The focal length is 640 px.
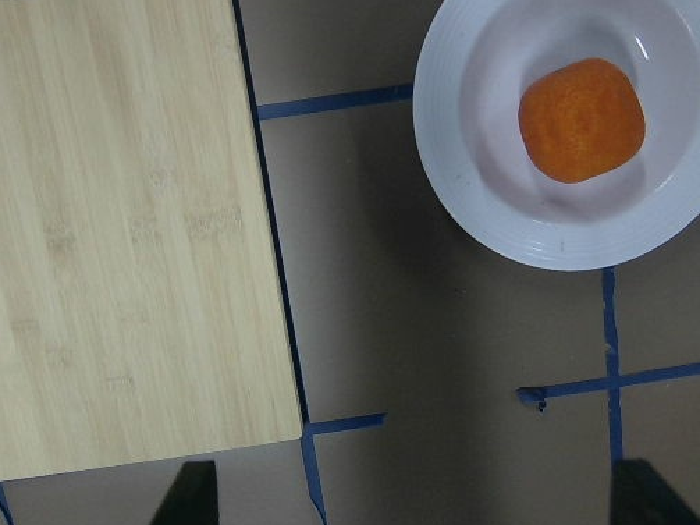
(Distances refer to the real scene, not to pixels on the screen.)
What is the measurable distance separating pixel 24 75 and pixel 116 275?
0.142m

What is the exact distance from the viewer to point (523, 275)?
475 millimetres

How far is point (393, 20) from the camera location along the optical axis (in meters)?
0.425

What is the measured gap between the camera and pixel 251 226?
1.461 feet

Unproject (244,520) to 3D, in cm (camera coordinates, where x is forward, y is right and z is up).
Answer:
(51.3, -8.3, -20.2)

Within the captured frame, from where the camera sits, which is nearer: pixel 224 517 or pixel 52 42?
pixel 52 42

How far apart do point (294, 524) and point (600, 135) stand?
1.209 ft

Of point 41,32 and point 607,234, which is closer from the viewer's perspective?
point 41,32

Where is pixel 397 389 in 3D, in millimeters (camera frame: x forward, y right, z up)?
(492, 36, -96)

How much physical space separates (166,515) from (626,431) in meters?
0.470

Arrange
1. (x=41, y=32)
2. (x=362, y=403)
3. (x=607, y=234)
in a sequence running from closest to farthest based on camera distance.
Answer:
(x=41, y=32), (x=607, y=234), (x=362, y=403)

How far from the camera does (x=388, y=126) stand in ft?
1.453

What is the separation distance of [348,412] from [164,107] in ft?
0.846

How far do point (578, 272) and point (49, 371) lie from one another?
0.390 m

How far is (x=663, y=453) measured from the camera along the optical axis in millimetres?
516

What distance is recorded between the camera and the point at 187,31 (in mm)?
413

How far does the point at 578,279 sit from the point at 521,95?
0.143m

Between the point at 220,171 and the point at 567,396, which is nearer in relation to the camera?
the point at 220,171

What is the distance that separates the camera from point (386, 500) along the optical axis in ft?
1.689

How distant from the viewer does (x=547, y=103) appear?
0.391 m

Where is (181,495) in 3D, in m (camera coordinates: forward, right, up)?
(0.132, -0.034, -0.047)

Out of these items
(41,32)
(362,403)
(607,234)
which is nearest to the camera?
(41,32)

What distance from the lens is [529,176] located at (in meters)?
0.449
